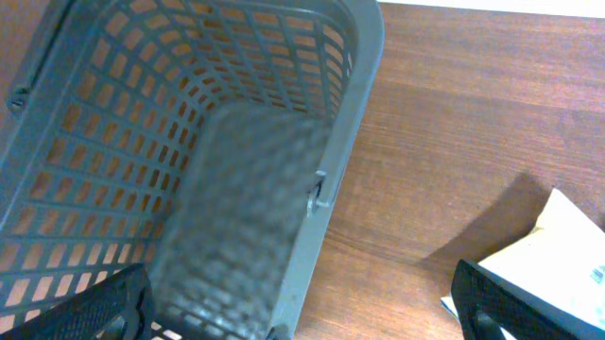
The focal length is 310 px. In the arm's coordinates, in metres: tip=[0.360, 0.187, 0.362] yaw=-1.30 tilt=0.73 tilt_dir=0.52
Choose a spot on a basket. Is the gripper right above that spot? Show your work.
Basket: at (185, 103)
Where the gripper would land: (355, 254)
Offset right in the picture ≈ -0.242 m
Offset up in the picture ≈ 0.218 m
Picture right, in the arm's axes = (cos(yaw), sin(yaw)) = (cos(-1.30), sin(-1.30)) = (0.267, -0.964)
Picture up, in the arm's axes = (-sin(yaw), cos(yaw)) = (0.964, 0.267)
Move = offset right × picture right + offset up × picture up = -0.242 × (0.267, -0.964) + 0.218 × (0.964, 0.267) = (0.146, 0.291) m
New position = tip + move = (0.360, 0.187) + (0.146, 0.291) = (0.506, 0.478) m
Length of the move = √(0.146² + 0.291²) = 0.326 m
Lined up (within 0.02 m)? 0.326 ≥ 0.02, so no
